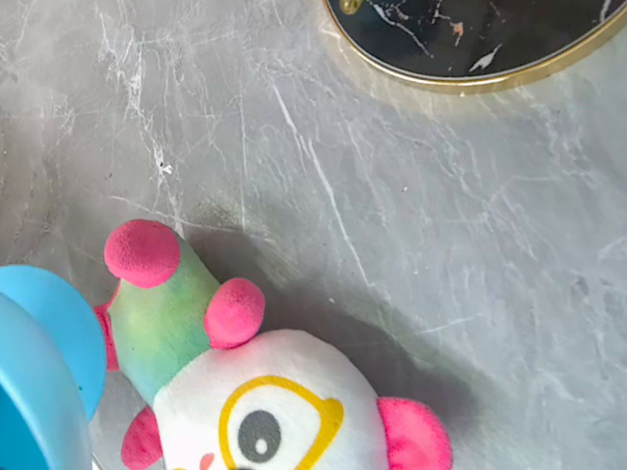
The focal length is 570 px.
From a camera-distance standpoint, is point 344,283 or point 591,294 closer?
point 591,294

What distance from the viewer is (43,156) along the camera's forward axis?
17.21 inches

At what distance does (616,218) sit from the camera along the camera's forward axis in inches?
12.13

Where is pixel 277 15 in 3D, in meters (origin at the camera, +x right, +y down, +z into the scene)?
(-0.023, -0.130, 0.363)

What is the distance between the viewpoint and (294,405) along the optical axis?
0.285 meters

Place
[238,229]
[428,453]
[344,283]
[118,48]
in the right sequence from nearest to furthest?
[428,453] < [344,283] < [238,229] < [118,48]

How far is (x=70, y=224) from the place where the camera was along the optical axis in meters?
0.424

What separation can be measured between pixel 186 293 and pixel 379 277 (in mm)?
104

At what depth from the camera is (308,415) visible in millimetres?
284

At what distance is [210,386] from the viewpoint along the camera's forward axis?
298 mm

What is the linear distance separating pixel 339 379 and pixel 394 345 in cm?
5.5

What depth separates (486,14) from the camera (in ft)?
0.999

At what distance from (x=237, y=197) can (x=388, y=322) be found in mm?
110

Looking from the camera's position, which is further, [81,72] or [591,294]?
[81,72]

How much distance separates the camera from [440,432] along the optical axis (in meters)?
0.294

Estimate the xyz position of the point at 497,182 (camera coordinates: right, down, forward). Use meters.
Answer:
(0.083, -0.026, 0.323)

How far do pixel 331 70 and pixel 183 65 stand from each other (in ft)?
0.345

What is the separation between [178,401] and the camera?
0.988 feet

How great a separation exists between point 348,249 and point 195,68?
0.152 m

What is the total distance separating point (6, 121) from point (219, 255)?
9.66 inches

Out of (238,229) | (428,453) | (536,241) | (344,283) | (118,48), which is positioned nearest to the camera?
(428,453)

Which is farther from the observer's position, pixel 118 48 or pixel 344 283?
pixel 118 48

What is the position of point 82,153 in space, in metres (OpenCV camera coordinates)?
(-0.178, -0.059, 0.421)
